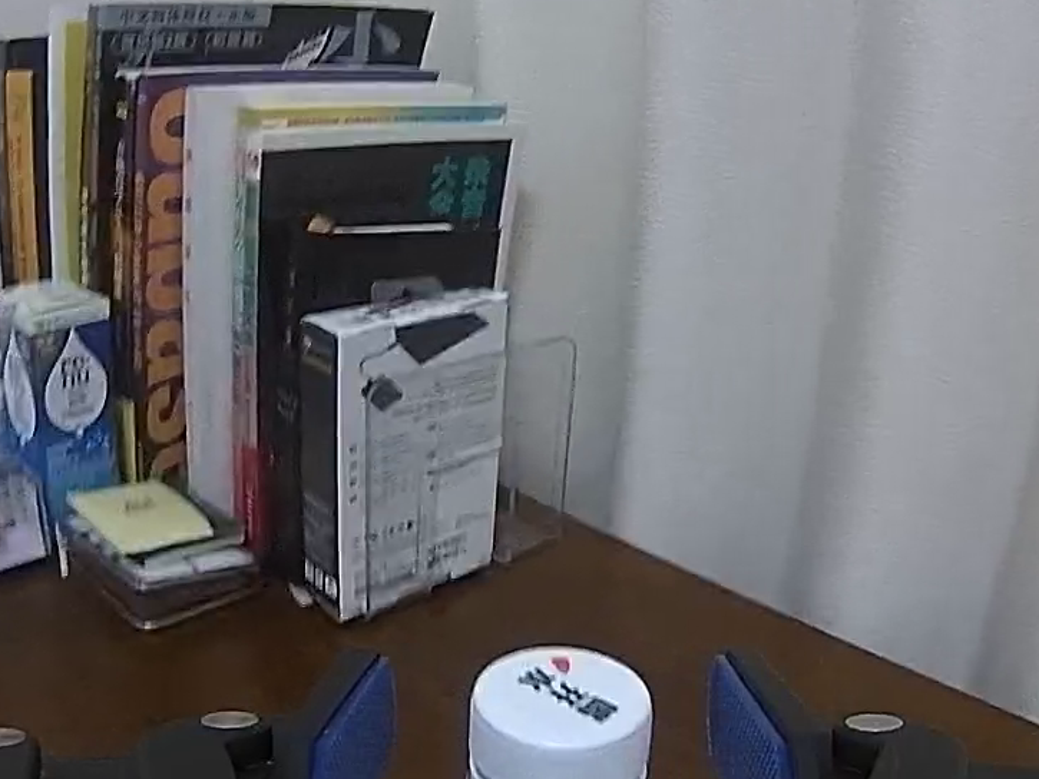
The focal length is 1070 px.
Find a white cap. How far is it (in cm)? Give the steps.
Position in the image: (556, 743)
Opposite edges: (469, 746), (648, 746)
Size in pixels = 648 − 469 = 179 px
Real size ≈ 2.7 cm
Distance = focal length × real size ÷ size in pixels = 1070 × 2.7 ÷ 179 = 16.1 cm
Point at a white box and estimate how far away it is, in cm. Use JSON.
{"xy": [397, 381], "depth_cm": 47.8}
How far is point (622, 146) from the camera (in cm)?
59.0
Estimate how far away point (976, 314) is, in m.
0.478
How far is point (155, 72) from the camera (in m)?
0.491
